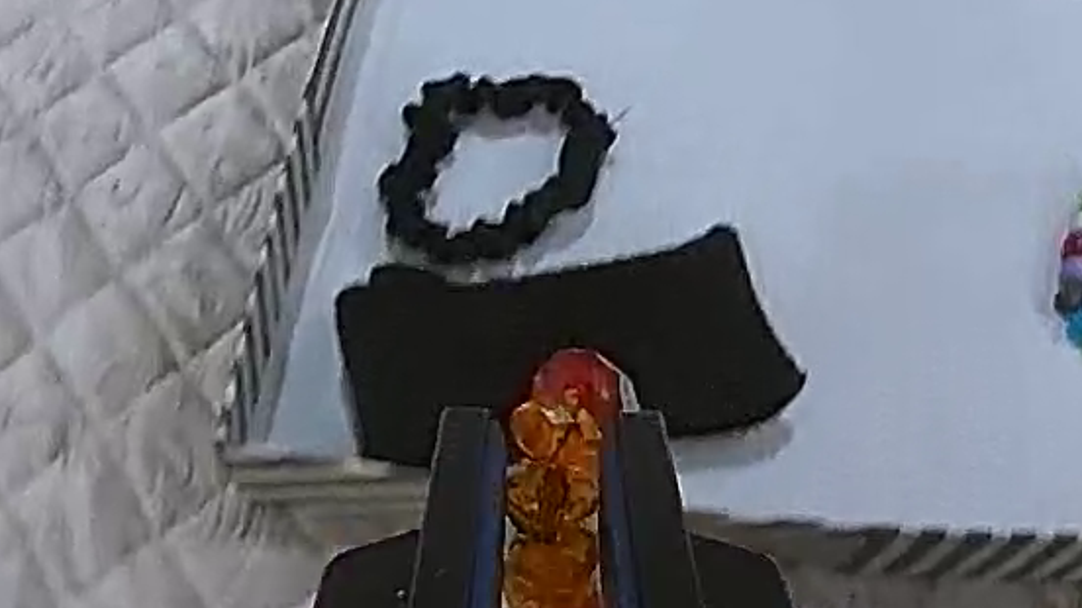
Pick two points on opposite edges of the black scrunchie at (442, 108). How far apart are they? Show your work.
Real size ≈ 6.0 cm
Edge pixels: (383, 171), (598, 171)
Size in the image = 598 − 383 = 215 px
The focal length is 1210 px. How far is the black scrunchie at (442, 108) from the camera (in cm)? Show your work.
Depth = focal length × real size / size in the image = 1210 × 6.0 / 215 = 33.8 cm
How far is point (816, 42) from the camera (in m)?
0.383
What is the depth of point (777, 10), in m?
0.392
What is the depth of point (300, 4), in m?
0.388
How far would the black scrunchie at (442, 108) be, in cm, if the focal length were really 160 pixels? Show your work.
Depth = focal length × real size / size in the image = 160 × 6.0 / 215 = 4.5 cm
